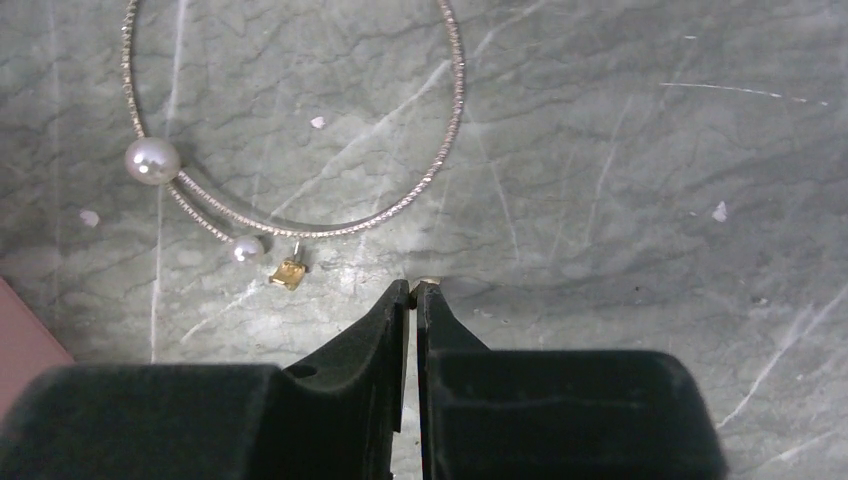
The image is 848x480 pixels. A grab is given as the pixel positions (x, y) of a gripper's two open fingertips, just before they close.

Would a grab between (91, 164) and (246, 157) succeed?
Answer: Yes

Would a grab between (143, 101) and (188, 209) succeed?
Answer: Yes

